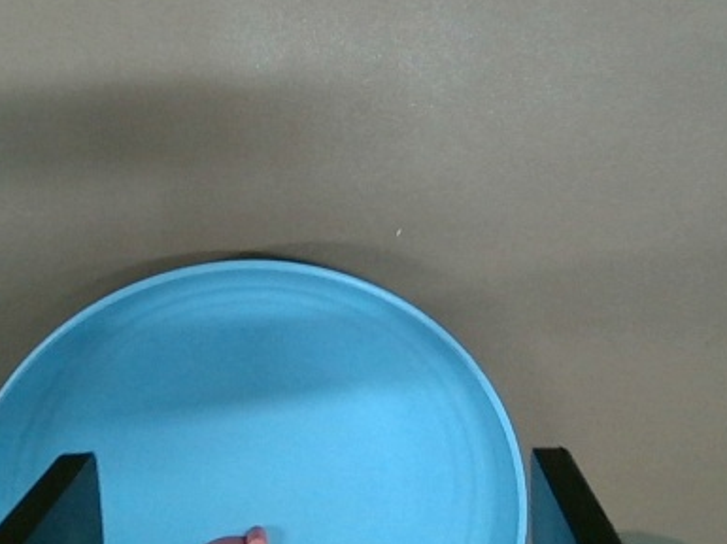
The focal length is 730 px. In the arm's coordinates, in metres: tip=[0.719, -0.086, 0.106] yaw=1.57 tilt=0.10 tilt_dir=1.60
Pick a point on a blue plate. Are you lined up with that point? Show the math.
Blue plate: at (323, 382)
Spot straight below the gripper: (305, 329)
Error right in the picture ≈ 0.007 m
Error up in the picture ≈ -0.021 m
Picture right, in the arm's axes = (cos(yaw), sin(yaw)) = (cos(1.57), sin(1.57)) = (0.001, 1.000)
Picture up, in the arm's axes = (-sin(yaw), cos(yaw)) = (-1.000, 0.001)
Move = error right × picture right + error up × picture up = 0.007 × (0.001, 1.000) + (-0.021) × (-1.000, 0.001) = (0.021, 0.007) m
Goal = tip + move = (0.719, -0.086) + (0.021, 0.007) = (0.740, -0.079) m
Distance to move = √(0.021² + 0.007²) = 0.022 m
Lined up (within 0.02 m)? 0.022 ≥ 0.02, so no
